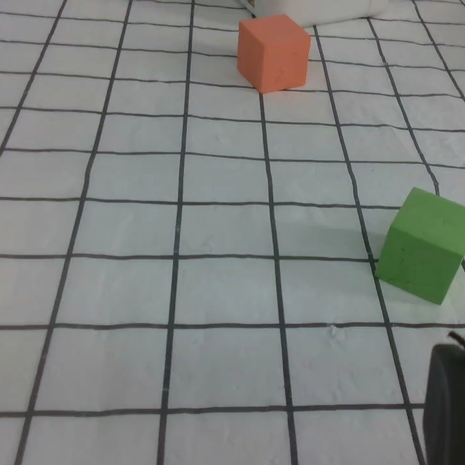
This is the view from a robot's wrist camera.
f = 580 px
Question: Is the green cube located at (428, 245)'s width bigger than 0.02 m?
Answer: yes

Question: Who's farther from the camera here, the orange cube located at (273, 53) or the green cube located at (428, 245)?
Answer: the orange cube

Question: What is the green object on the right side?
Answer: It is a cube-shaped block.

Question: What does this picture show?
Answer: It shows an orange cube and a green cube on a white surface marked with a grid of black lines.

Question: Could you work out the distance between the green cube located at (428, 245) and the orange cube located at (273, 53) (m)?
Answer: approx. 0.182 m

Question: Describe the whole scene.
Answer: A white surface covered in a grid of dark lines fills most of the view. An orange cube sits near the top, in front of a white object that is partly out of view, and a green cube is at the right side. A dark piece, likely part of the gripper, shows at the lower right edge.

